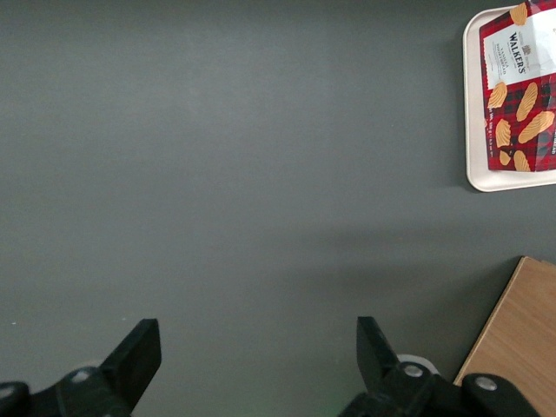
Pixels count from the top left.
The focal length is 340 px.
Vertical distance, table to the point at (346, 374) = 0.0 cm
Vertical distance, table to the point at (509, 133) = 4.5 cm
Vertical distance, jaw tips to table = 39.3 cm
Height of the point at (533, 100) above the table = 8.2 cm
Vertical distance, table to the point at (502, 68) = 3.4 cm
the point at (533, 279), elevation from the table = 3.6 cm
